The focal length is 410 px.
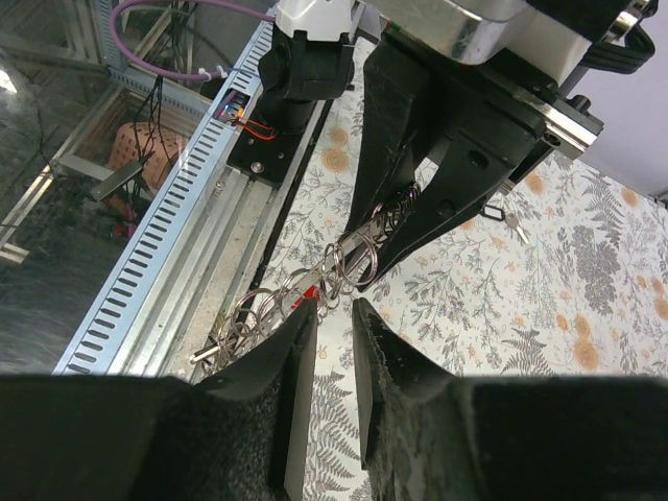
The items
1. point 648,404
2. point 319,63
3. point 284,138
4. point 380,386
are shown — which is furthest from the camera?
point 284,138

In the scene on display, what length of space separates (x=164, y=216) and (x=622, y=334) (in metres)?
0.669

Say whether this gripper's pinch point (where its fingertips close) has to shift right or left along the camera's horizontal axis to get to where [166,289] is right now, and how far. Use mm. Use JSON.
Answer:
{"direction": "left", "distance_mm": 171}

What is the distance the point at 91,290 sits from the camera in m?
0.384

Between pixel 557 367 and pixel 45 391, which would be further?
pixel 557 367

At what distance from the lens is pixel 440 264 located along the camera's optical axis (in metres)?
0.543

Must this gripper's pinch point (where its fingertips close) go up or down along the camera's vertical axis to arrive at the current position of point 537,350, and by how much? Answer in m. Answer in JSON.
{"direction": "down", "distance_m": 0.110}

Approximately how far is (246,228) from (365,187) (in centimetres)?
30.9

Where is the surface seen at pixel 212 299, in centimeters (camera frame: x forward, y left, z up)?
(42.3, 13.0, -4.5)

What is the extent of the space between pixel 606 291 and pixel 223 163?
0.607 m

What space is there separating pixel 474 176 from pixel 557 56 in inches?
1.65

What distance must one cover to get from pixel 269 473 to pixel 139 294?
0.384m

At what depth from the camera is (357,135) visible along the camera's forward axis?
1.883ft

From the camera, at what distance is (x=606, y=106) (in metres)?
0.713

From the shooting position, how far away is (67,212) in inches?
15.77

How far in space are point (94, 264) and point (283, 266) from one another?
0.188 metres

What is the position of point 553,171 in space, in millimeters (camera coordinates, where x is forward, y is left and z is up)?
(703, -374, 145)

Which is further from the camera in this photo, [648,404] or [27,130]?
[27,130]

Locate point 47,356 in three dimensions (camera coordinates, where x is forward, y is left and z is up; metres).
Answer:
(0.354, 0.254, -0.089)

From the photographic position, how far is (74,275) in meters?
0.384

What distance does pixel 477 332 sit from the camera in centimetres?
52.5

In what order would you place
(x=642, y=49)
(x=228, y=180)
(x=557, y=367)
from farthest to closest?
(x=557, y=367)
(x=228, y=180)
(x=642, y=49)

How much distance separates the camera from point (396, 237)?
18.1 centimetres

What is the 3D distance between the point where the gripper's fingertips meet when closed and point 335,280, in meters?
0.027

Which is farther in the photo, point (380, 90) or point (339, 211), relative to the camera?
point (339, 211)

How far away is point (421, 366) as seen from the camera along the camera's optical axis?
0.085 m

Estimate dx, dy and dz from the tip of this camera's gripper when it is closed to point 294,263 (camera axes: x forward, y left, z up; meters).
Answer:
(0.320, 0.048, 0.009)
